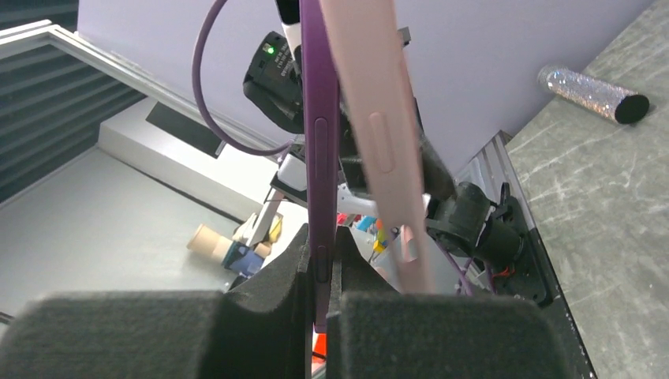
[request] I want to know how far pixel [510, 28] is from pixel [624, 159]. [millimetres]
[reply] 300 millimetres.
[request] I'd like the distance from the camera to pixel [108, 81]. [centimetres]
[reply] 302.0 centimetres.
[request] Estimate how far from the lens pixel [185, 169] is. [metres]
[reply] 3.230 metres.
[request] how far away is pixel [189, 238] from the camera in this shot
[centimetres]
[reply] 305.5 centimetres.
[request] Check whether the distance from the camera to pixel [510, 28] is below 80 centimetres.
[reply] Yes.
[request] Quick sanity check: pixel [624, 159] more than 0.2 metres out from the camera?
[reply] Yes.
